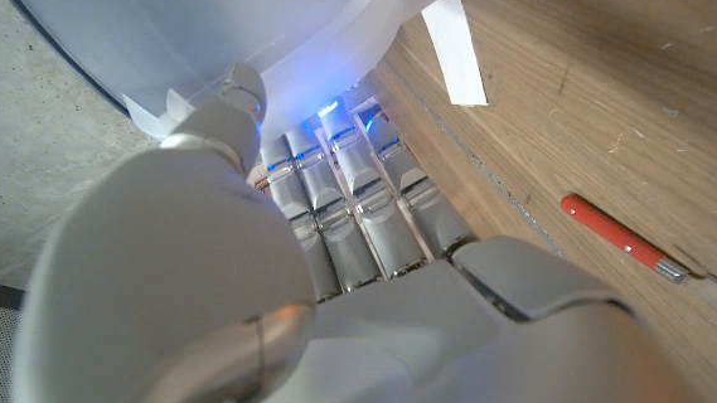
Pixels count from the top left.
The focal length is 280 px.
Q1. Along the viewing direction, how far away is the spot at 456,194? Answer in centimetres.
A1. 61.3 cm

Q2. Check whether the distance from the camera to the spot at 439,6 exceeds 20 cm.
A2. yes

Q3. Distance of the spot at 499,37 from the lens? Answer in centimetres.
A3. 28.1 cm

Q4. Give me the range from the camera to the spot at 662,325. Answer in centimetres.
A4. 24.2 cm

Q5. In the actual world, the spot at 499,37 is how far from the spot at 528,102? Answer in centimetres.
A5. 6.5 cm

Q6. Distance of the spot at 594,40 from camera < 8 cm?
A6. no

